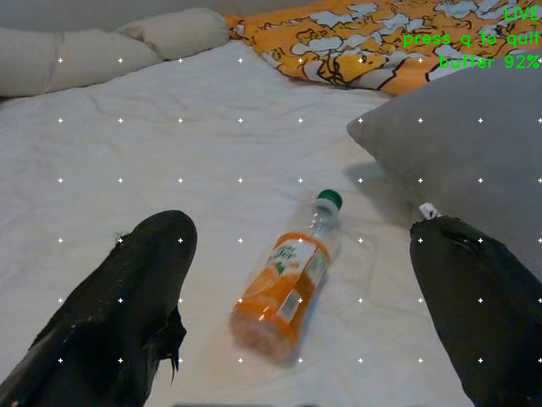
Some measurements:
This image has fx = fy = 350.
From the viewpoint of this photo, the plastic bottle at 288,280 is 10.7 in away.
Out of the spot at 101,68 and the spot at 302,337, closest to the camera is the spot at 302,337.
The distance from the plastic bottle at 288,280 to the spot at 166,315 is 7.9 in.
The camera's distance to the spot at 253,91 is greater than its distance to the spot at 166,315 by 25.4 in.
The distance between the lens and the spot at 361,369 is 10.2 in.
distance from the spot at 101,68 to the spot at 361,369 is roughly 36.9 in
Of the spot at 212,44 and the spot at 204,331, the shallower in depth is the spot at 204,331.
